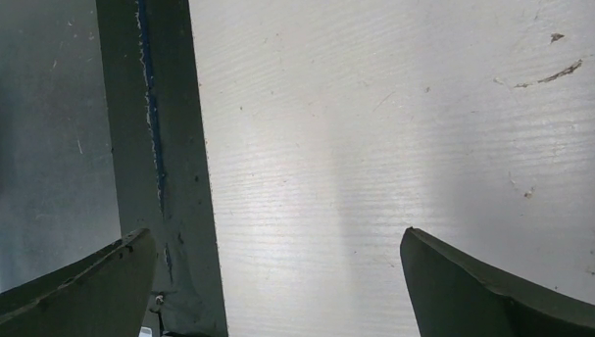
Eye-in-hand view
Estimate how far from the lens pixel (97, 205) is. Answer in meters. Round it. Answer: 0.42
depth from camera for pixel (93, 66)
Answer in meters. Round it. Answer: 0.41
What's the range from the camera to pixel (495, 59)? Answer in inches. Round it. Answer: 8
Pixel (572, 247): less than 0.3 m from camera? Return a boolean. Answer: true
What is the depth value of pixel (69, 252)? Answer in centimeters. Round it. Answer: 46
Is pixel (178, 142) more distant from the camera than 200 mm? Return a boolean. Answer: true
